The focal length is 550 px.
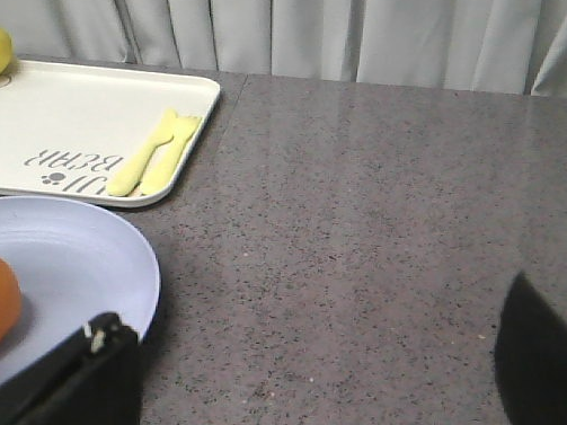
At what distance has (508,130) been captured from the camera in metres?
0.622

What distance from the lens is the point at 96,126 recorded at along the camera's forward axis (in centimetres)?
58.5

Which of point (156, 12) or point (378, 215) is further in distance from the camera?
point (156, 12)

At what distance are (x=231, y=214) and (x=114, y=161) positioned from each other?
0.137 meters

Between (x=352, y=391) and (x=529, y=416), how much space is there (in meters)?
0.246

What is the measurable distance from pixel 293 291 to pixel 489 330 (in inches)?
5.41

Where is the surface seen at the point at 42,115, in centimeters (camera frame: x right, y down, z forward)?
(-25.6, -10.3, 59.9)

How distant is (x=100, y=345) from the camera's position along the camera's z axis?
0.101m

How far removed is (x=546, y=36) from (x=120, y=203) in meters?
0.540

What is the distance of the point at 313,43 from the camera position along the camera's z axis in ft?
2.325

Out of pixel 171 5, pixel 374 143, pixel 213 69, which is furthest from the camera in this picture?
pixel 213 69

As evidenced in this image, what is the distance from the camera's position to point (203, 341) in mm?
365

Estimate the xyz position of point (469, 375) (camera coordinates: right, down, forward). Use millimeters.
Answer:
(116, 102, 348)

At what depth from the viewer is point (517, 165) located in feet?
1.836

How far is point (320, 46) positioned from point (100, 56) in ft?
0.963

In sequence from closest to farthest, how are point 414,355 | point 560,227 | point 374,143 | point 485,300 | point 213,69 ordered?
1. point 414,355
2. point 485,300
3. point 560,227
4. point 374,143
5. point 213,69

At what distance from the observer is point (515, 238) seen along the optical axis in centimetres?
46.1

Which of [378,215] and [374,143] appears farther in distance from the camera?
[374,143]

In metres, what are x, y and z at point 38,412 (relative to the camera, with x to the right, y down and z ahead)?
(-0.035, 0.028, 0.082)

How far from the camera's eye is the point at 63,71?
0.684 m

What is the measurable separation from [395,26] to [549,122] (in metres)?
0.215

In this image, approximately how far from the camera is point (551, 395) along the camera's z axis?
0.092 m

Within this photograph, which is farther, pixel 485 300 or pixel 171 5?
pixel 171 5
